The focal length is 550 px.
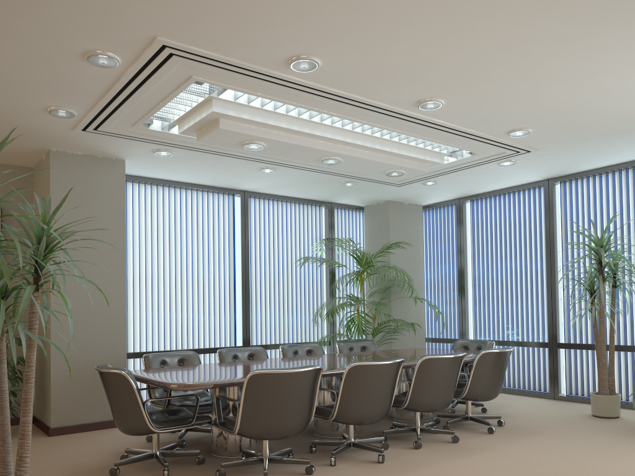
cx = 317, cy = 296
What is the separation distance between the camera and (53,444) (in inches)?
212

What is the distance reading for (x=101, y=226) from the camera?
6104mm

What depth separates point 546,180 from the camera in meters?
7.58

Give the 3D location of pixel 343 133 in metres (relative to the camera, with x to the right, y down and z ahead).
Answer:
(0.25, -1.60, 5.39)

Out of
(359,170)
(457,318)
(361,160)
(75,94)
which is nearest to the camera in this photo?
(75,94)

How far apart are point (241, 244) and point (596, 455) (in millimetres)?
5218

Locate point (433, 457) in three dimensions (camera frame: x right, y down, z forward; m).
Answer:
(1.00, 1.38, 4.69)

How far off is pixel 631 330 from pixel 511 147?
285cm

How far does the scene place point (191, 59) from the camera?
380 cm

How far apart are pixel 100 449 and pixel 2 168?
3.55m

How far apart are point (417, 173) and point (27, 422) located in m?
5.17

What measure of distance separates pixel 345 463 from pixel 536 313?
4.56m

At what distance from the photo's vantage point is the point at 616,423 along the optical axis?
19.5ft

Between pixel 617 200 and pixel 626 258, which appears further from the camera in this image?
pixel 617 200

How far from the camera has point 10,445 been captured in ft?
7.55

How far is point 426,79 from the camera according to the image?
422 centimetres

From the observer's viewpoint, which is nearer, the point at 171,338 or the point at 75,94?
the point at 75,94

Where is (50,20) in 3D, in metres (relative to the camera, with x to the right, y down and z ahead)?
(-1.60, -1.66, 3.28)

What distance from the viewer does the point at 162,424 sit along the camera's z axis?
4259 millimetres

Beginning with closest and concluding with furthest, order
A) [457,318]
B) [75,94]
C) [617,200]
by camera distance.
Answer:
[75,94], [617,200], [457,318]

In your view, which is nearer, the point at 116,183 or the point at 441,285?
the point at 116,183

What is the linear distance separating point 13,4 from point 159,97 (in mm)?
1445

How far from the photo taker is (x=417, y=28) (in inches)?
136
